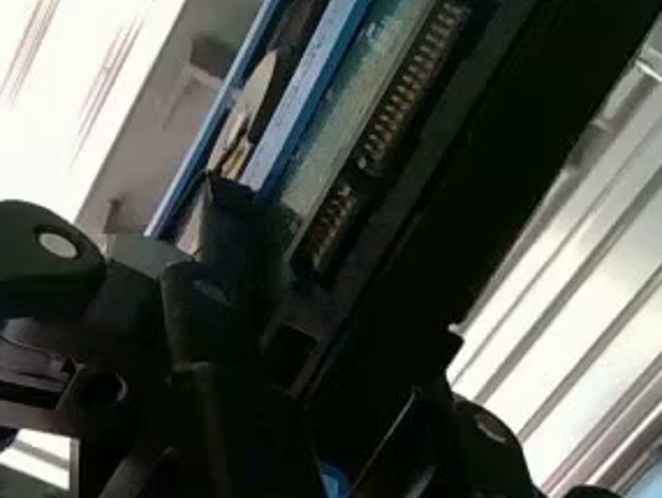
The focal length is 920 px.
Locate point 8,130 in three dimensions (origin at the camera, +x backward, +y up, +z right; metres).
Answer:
(-0.465, 0.061, -0.166)

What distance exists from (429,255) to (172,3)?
1.167 feet

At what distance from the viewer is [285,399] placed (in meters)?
0.096

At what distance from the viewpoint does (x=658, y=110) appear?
1.629 ft

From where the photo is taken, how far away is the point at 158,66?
0.460m

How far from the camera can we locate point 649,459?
59.4cm

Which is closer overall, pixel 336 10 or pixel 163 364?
pixel 163 364

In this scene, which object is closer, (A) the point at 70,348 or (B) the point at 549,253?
(A) the point at 70,348

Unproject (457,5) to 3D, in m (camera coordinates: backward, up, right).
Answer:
(-0.122, 0.031, 0.016)

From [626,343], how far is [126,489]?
0.500 metres

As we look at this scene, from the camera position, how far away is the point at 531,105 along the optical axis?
4.73 inches

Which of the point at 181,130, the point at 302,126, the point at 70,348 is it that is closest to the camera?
the point at 70,348

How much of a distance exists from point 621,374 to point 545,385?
0.149ft

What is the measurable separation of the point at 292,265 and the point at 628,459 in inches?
20.36

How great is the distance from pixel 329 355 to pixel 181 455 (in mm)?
42

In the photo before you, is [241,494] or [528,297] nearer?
[241,494]

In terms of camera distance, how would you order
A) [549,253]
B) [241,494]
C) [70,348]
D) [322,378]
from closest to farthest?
[241,494]
[70,348]
[322,378]
[549,253]

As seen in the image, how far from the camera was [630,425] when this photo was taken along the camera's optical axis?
581 millimetres

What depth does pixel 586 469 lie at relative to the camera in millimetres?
592

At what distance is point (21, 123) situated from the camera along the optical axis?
0.464 m

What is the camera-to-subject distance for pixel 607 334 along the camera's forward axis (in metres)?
0.552

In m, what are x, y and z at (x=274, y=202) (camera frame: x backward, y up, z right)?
(-0.156, 0.008, -0.010)

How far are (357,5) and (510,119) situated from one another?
0.156 ft
